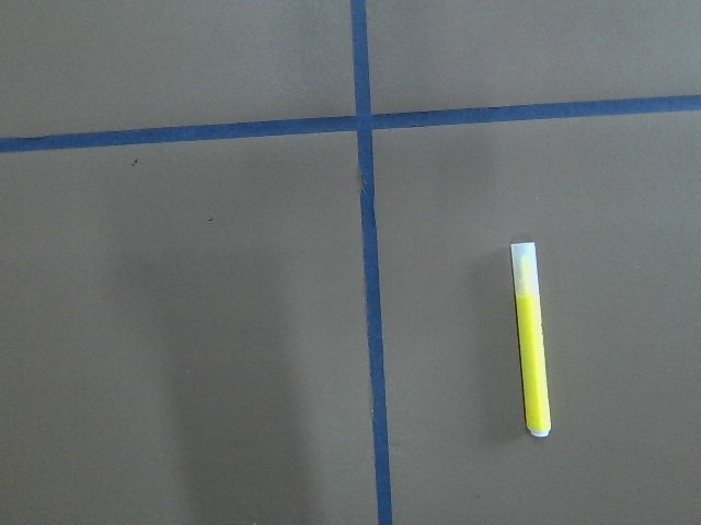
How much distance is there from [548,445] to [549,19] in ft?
0.96

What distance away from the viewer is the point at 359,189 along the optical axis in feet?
1.14

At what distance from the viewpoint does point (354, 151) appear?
34.7cm

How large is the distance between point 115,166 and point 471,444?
0.31m

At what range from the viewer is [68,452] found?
0.36 meters

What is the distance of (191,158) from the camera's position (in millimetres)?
349

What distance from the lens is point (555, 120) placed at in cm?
34.4

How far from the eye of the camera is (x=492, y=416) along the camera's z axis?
354mm

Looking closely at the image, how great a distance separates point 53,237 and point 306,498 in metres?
0.26

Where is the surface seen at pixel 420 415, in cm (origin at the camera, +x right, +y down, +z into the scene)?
(4.8, 10.8, 35.5)

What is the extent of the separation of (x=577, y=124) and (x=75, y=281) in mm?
363

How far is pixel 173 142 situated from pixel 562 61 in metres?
0.27

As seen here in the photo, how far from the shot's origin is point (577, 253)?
0.35m

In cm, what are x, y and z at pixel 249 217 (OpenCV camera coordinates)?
(-7.1, -3.0, 35.0)

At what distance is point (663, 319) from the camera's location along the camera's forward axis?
350mm

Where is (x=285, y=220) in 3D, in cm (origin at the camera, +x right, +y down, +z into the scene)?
(-4.6, -2.8, 35.0)

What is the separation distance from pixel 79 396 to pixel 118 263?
99 millimetres

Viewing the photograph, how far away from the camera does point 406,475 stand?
14.06 inches
